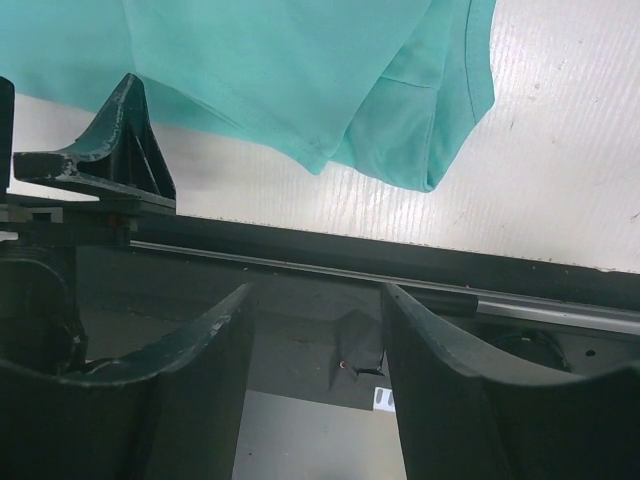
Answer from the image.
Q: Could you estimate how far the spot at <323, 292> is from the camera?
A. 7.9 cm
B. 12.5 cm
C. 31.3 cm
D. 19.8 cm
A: C
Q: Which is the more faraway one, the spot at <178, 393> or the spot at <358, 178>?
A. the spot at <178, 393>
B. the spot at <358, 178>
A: B
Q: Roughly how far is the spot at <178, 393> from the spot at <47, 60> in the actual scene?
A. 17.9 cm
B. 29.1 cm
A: B
